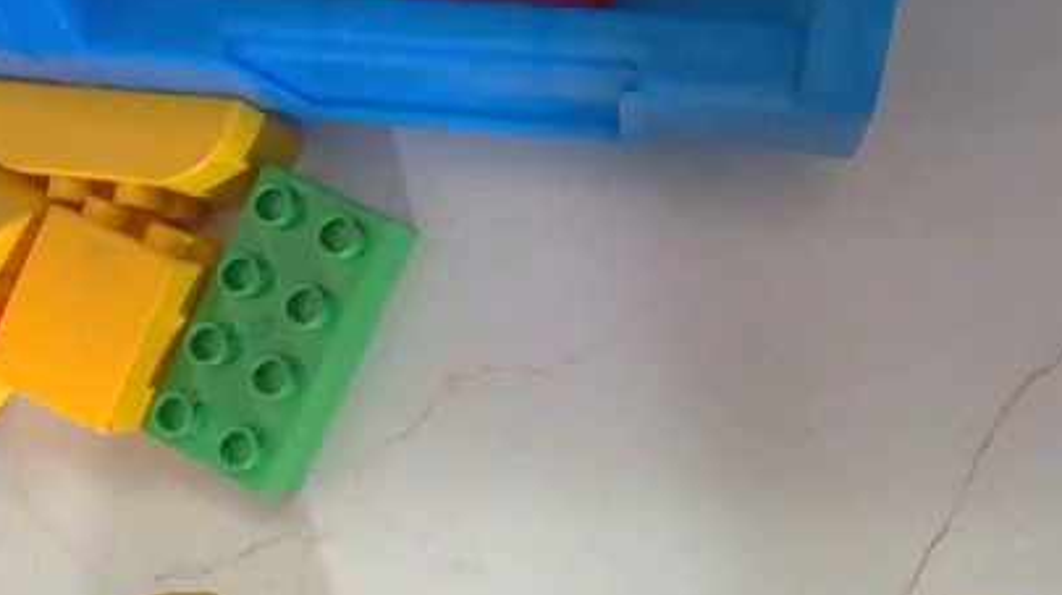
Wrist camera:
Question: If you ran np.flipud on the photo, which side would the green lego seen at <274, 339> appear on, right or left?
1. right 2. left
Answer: 2. left

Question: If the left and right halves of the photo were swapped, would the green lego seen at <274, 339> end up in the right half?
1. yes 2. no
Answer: 1. yes

